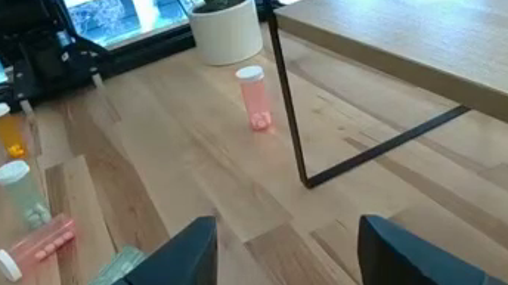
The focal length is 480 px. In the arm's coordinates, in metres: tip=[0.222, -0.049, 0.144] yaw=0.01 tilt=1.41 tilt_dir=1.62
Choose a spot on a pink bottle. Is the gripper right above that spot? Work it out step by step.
Pink bottle: pixel (248, 73)
Going straight down, the gripper lands: below the picture
Gap right in the picture ≈ -0.034 m
Gap up in the picture ≈ 0.373 m
Picture right, in the arm's axes = (cos(yaw), sin(yaw)) = (cos(0.01), sin(0.01)) = (1.000, 0.010)
Picture up, in the arm's axes = (-sin(yaw), cos(yaw)) = (-0.010, 1.000)
Move = gap right × picture right + gap up × picture up = -0.034 × (1.000, 0.010) + 0.373 × (-0.010, 1.000) = (-0.038, 0.373) m
Goal = tip + move = (0.222, -0.049) + (-0.038, 0.373) = (0.184, 0.324) m
Length of the move = √((-0.038)² + 0.373²) = 0.375 m
Lined up (within 0.02 m)? 0.375 ≥ 0.02, so no
